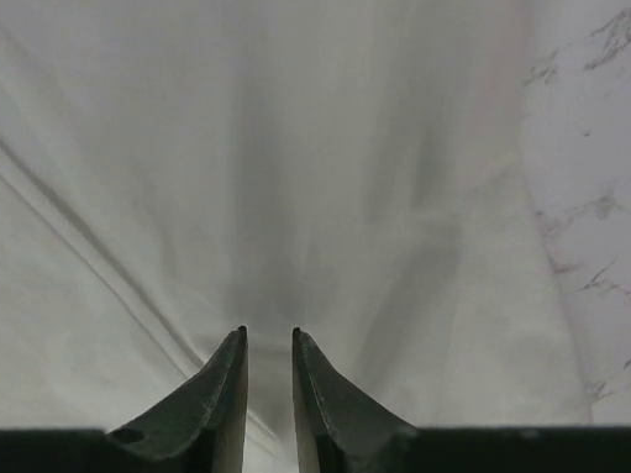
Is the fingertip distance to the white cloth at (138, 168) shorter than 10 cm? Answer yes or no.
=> Yes.
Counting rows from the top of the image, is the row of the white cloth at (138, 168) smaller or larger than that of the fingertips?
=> Smaller.
